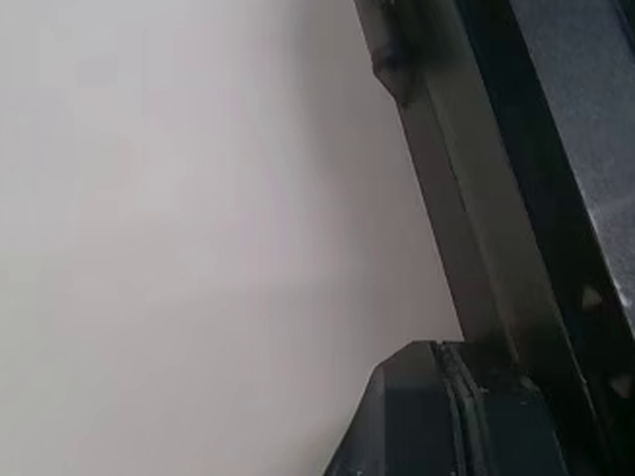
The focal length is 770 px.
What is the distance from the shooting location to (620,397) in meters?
0.070

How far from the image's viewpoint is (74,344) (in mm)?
101

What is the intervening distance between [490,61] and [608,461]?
4.6 centimetres

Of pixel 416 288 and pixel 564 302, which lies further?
pixel 416 288

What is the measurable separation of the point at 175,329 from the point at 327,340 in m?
0.020

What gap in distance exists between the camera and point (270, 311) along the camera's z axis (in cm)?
10.4

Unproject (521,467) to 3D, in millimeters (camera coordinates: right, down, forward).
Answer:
(18, 20, 63)

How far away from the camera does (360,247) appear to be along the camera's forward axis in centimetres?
11.0

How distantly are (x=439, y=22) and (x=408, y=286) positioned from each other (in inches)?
1.39

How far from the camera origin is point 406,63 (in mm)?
107

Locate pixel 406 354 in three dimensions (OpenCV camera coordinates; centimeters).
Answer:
(1.0, 1.3, 8.2)

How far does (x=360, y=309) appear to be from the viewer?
4.16 inches

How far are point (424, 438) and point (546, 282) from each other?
0.022 metres

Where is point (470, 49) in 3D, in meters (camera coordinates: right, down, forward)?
(0.018, -0.022, 0.091)

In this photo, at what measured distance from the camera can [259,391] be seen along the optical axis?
9.9 centimetres

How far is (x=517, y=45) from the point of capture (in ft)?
0.287

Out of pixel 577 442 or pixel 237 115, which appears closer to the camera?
pixel 577 442

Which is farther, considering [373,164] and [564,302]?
[373,164]

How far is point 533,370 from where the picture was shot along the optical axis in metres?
0.079

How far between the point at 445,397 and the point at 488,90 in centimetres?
3.6
